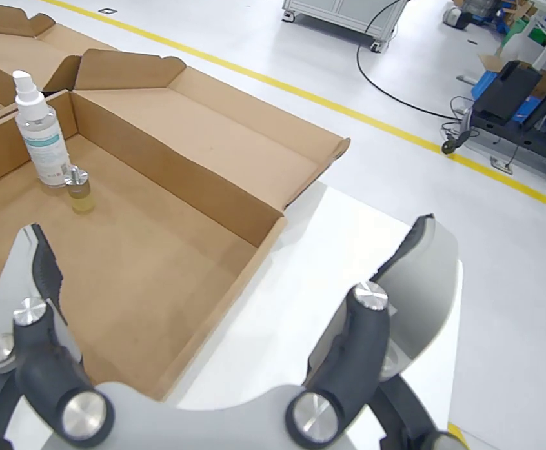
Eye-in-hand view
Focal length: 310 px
How far off is the surface at x=225, y=28 from the surface at x=318, y=91? Reply in plain English.
Answer:
The distance of the surface at x=318, y=91 from the surface at x=225, y=28 is about 1019 millimeters.
How far off is the surface at x=507, y=407 from whoever took this picture? Reply in plain English.
Answer:
The depth of the surface at x=507, y=407 is 992 millimeters.
Which has the larger distance to the camera, the surface at x=225, y=28 or the surface at x=128, y=312? Reply in plain English.
Answer:
Of the pair the surface at x=225, y=28 and the surface at x=128, y=312, the one farther out is the surface at x=225, y=28.
distance from camera to the surface at x=355, y=151? Reply in plain English.
Answer:
Looking through the camera, the surface at x=355, y=151 is about 1631 millimeters away.
